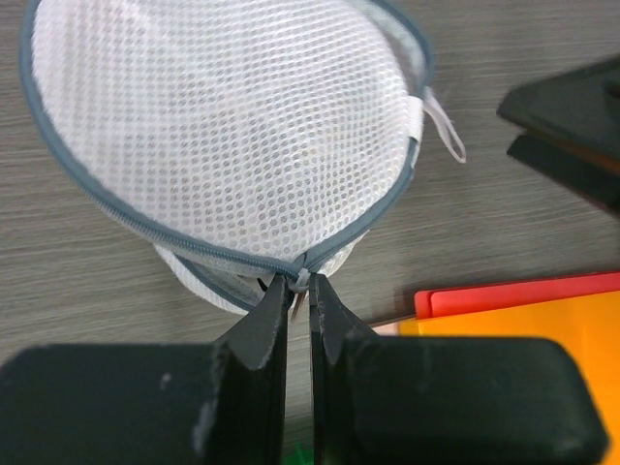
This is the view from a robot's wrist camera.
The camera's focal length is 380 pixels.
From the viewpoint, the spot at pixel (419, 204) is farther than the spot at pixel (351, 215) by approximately 16 cm.
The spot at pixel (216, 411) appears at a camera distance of 3 cm.
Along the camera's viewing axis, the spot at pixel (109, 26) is 15 cm out.
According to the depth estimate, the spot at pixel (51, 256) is 26 cm from the camera.
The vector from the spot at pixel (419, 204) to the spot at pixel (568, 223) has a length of 14 cm.
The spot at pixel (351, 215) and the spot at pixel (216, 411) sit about 13 cm from each other.
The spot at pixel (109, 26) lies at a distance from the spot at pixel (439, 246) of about 27 cm.
